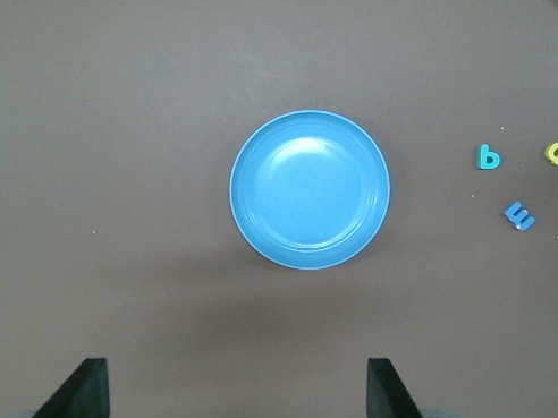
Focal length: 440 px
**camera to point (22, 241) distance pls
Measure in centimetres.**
56.1

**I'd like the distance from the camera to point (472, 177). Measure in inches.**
22.5

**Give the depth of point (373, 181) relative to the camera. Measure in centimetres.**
55.2

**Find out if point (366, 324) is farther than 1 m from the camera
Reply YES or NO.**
NO.

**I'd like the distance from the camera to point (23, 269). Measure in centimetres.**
56.6

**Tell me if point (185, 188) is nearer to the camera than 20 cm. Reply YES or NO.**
NO.

